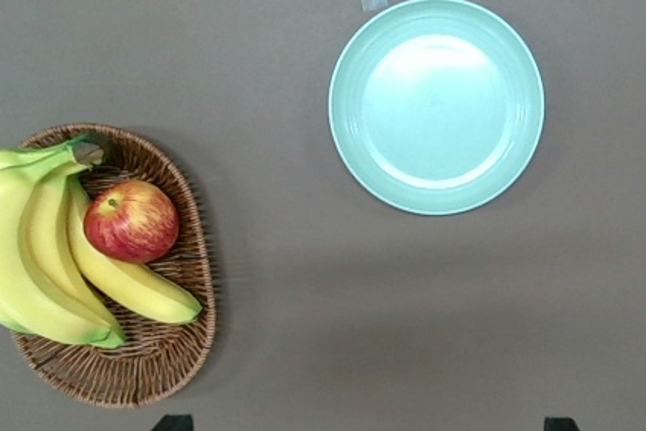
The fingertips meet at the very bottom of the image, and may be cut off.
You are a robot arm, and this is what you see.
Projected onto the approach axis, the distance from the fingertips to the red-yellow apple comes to 362mm.
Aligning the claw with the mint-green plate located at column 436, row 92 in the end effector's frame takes 36mm right and 135mm up.
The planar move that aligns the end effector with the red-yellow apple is 237mm left and 17mm up.
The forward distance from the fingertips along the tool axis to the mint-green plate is 410mm.
